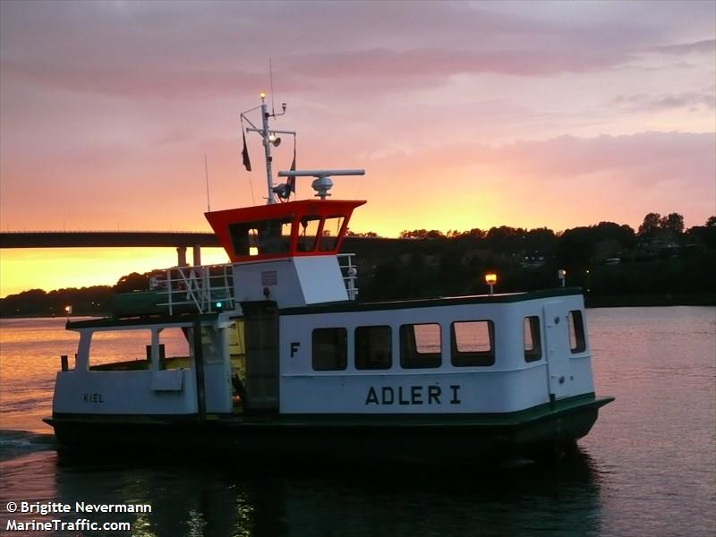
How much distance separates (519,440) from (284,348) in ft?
14.3

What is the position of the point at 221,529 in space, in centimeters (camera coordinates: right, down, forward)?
(-203, 388, 1385)

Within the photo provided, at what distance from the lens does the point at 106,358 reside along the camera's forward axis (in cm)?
5622

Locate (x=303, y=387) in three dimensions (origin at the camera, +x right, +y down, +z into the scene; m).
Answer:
(-0.92, 2.04, 15.89)

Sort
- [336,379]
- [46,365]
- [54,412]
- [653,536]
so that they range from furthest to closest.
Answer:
1. [46,365]
2. [54,412]
3. [336,379]
4. [653,536]

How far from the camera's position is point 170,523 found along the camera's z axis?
14234 millimetres

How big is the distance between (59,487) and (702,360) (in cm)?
2864

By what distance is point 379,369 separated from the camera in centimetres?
1530

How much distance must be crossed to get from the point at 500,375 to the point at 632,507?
2.93m

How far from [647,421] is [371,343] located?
9.88 meters

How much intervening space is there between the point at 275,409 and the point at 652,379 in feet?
62.8

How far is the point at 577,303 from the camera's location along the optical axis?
16.2 meters

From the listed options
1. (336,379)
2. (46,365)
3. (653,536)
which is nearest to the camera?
(653,536)

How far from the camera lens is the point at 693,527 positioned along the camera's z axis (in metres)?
13.4

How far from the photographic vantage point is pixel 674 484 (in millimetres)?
15844

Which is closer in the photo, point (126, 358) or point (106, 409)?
point (106, 409)

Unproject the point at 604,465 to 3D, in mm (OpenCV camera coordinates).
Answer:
(4582, 3667, 17312)

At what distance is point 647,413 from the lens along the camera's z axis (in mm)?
23641

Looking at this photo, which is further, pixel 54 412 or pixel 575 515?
pixel 54 412

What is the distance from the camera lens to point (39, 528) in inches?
563

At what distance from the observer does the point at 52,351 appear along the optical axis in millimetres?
72125

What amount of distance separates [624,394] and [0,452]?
57.2ft
